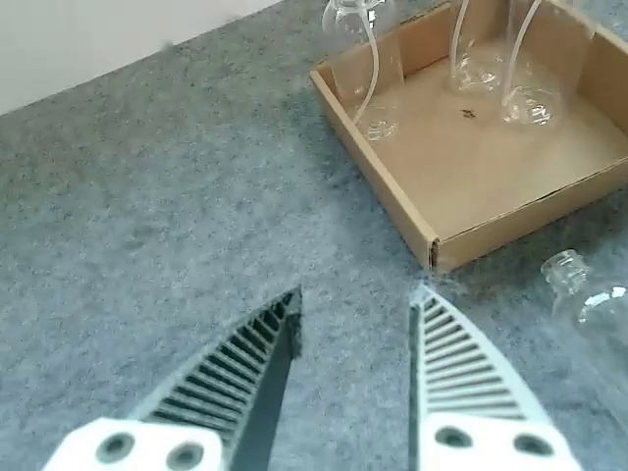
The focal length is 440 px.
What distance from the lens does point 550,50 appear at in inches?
11.32

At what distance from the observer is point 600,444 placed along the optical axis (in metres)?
0.188

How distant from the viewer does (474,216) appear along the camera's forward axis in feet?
0.834

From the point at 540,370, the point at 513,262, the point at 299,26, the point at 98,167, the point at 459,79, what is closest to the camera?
the point at 540,370

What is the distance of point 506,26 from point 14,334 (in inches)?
15.60

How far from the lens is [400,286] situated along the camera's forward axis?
0.803ft

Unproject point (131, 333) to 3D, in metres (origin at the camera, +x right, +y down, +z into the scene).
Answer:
(-0.110, 0.060, 0.270)

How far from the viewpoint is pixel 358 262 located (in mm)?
258

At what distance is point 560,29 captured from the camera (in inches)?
10.75

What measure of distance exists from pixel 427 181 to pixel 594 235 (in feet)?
0.306

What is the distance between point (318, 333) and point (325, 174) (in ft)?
0.358

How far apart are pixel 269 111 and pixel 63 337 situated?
21.0 centimetres

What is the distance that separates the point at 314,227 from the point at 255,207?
0.150 ft

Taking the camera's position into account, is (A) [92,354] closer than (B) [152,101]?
Yes

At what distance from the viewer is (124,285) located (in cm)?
28.9

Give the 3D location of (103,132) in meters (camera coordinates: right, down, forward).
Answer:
(-0.176, -0.085, 0.373)

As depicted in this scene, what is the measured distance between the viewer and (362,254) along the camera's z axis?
10.23 inches

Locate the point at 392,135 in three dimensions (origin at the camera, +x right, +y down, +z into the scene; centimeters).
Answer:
(5.4, -6.7, 29.8)

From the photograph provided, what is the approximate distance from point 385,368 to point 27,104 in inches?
16.28

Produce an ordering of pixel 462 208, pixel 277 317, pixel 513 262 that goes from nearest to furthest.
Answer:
pixel 277 317
pixel 513 262
pixel 462 208

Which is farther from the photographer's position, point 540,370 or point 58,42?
point 58,42

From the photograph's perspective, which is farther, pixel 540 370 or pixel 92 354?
pixel 92 354

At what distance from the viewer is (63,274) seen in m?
0.306
